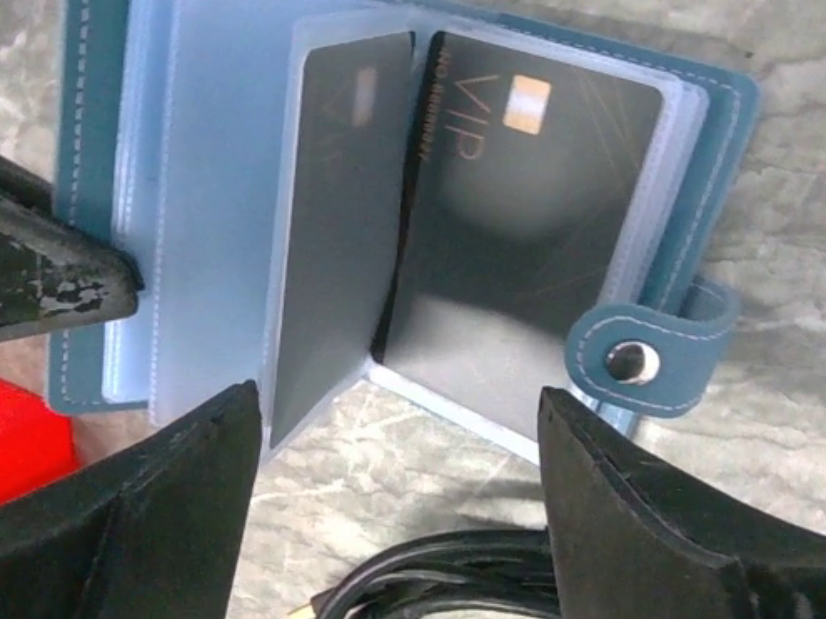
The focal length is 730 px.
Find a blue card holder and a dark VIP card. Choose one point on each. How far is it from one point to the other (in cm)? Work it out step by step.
Blue card holder: at (643, 347), depth ≈ 13.5 cm
Dark VIP card: at (531, 139), depth ≈ 15.4 cm
Offset across the image ≈ 4.7 cm
Depth offset = 15.4 − 13.5 = 1.9 cm
Total distance = √(offset across the image² + depth offset²) = √(4.7² + 1.9²) = 5.1 cm
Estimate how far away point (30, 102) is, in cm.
24.4
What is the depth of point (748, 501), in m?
0.170
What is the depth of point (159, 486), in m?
0.093
